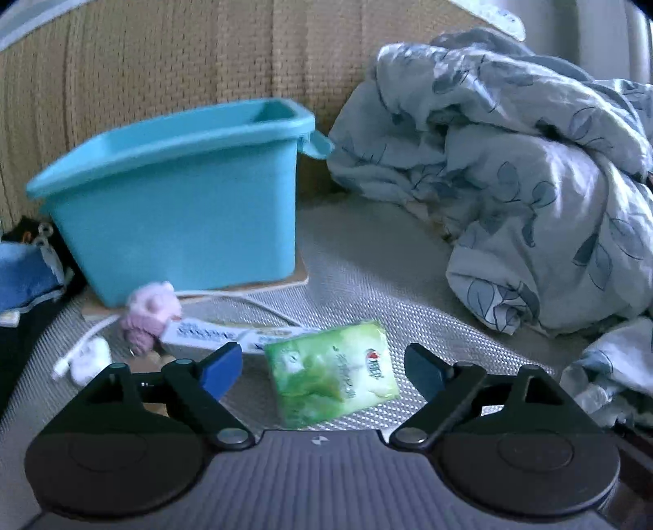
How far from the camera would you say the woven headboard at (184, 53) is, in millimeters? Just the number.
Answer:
329
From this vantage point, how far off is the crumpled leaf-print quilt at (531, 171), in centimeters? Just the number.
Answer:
20.4
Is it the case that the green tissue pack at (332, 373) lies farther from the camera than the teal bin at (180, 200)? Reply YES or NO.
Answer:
NO
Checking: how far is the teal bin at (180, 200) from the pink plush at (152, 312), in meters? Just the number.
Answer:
0.091
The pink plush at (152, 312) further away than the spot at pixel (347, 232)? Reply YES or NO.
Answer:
NO
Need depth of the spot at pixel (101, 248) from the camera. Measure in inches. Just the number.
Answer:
8.6
